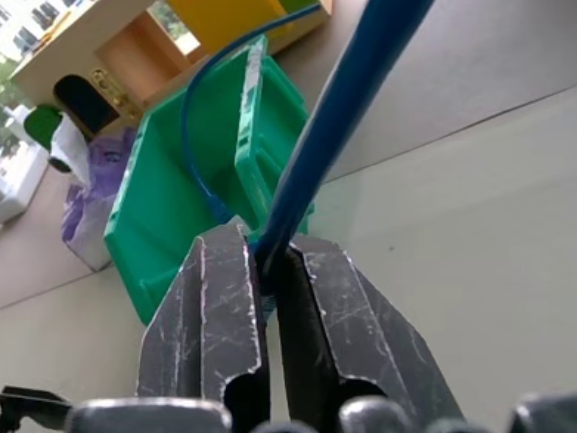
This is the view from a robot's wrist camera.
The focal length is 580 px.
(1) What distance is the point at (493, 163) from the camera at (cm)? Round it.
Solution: 32cm
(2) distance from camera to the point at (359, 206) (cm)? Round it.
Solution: 36cm
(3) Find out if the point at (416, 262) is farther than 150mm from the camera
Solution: yes
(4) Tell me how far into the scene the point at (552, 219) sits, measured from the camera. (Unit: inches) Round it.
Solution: 11in
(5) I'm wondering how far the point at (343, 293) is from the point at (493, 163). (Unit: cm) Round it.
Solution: 26cm
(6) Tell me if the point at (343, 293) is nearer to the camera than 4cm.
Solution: no
